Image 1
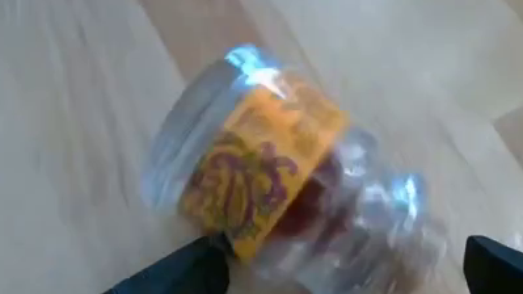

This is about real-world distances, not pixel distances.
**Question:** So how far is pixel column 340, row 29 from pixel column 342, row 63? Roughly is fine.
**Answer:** roughly 1 centimeter

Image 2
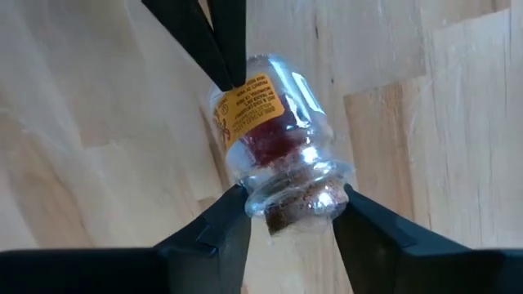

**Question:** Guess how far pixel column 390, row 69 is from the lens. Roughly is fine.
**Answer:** roughly 13 centimeters

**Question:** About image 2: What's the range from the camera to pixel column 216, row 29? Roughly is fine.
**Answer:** roughly 8 centimeters

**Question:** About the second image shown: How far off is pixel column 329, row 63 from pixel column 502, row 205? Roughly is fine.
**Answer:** roughly 13 centimeters

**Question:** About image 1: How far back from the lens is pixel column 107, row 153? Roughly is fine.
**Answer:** roughly 10 centimeters

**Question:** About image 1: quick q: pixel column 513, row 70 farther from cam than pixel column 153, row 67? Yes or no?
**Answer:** yes

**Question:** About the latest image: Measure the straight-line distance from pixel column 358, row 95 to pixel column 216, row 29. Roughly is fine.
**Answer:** roughly 8 centimeters

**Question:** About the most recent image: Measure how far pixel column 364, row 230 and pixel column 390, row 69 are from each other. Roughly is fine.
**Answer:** roughly 9 centimeters

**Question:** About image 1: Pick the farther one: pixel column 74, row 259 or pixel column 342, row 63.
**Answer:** pixel column 342, row 63

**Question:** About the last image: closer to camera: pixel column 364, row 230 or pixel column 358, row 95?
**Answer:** pixel column 364, row 230

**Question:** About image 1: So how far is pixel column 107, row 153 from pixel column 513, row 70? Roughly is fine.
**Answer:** roughly 12 centimeters

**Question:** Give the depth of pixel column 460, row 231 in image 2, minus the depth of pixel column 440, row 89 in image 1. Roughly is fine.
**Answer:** 3 centimeters

